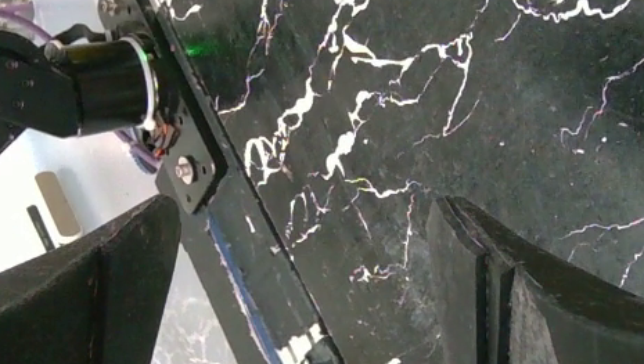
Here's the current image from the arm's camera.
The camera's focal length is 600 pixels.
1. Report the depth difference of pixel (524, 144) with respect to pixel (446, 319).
That's about 74 mm.
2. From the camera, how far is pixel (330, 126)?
286 mm, roughly.
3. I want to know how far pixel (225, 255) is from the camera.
Approximately 412 mm.
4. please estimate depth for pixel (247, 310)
Close to 403 mm.
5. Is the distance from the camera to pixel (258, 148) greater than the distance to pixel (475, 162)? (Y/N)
Y
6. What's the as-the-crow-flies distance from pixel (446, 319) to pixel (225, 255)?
I get 297 mm.
